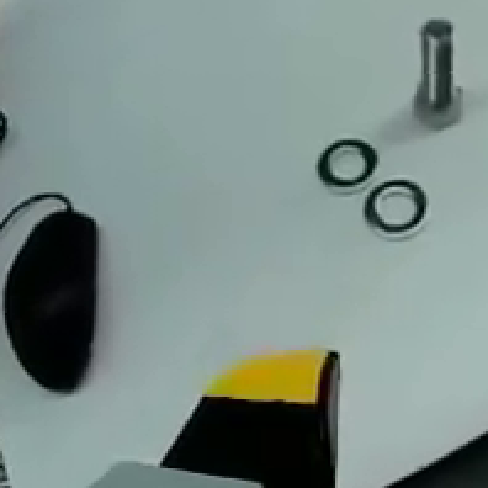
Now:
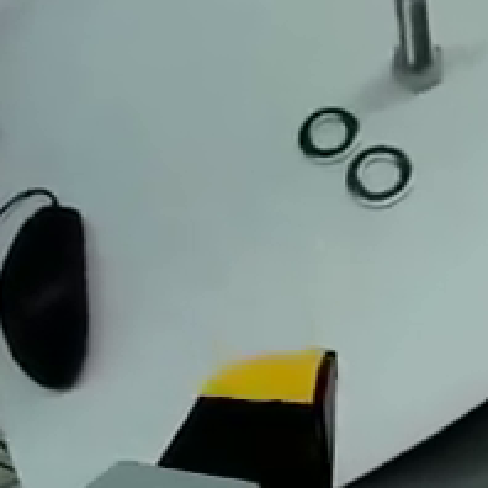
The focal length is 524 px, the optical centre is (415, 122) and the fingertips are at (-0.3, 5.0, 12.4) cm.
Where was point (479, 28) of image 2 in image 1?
out of view
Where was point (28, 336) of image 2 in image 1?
[33, 337]
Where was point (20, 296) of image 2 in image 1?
[29, 298]
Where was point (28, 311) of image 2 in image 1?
[36, 313]
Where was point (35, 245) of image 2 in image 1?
[47, 248]
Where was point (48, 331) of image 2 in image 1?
[53, 334]
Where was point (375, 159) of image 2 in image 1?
[392, 193]
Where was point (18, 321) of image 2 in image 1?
[24, 322]
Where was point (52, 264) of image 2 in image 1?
[64, 269]
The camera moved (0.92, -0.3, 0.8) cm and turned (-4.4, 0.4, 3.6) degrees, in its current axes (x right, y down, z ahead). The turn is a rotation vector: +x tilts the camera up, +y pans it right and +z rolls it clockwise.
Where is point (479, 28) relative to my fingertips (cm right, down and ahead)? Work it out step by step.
Same point in image 1: out of view, so can't triangulate
Depth by eye ≈ 33.3 cm
Right of the camera = (x − centre x) × depth / focal length = (479 − 415) × 33.3 / 524 = 4.1 cm
Down from the camera = (y − centre y) × depth / focal length = (28 − 122) × 33.3 / 524 = -6.0 cm
Offset = (right, down, depth) − fingertips = (4.1, -6.0, 33.3) − (-0.3, 5.0, 12.4) = (4.4, -11.0, 20.9) cm
Would the fingertips close on that exact spot? no
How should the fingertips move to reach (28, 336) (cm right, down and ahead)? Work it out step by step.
Same point in image 1: (33, 337)
Lens distortion: too large to triangulate
Depth by eye ≈ 20.8 cm
Right of the camera ≈ -21.0 cm
Down from the camera ≈ 11.6 cm
Offset = (right, down, depth) − fingertips = (-21.0, 11.6, 20.8) − (-0.3, 5.0, 12.4) = (-20.7, 6.6, 8.4) cm
Would the fingertips close on that exact spot? no
